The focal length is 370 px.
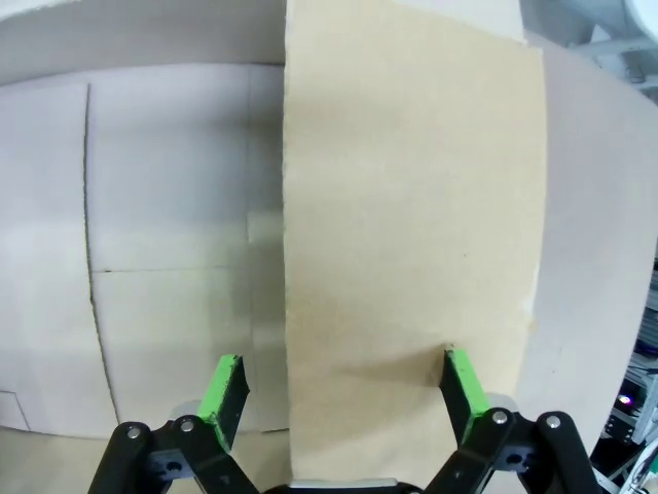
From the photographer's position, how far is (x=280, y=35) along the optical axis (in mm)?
154

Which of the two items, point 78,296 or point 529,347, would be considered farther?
point 529,347

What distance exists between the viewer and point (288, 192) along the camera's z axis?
0.389 ft

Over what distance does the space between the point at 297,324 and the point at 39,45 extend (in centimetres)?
17.3

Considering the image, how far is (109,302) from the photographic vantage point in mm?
201

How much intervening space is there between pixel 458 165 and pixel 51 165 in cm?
21.9

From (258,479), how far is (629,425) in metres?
1.544

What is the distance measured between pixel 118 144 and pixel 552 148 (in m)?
0.334

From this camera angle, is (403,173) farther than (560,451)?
Yes

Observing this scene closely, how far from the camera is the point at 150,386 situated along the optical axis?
0.218 m

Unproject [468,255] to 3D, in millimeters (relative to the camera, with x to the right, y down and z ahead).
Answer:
(56, -1, 143)

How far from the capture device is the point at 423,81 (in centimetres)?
12.2

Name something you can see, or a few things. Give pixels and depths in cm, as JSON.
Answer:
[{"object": "box", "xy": [166, 206], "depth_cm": 20.1}, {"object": "table", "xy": [607, 227], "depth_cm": 32.5}]

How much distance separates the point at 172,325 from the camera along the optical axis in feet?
0.708

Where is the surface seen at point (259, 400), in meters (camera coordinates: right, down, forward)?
(-0.049, 0.100, 0.243)

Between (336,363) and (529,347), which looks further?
(529,347)

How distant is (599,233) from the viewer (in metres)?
0.322

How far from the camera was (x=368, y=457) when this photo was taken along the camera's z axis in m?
0.153
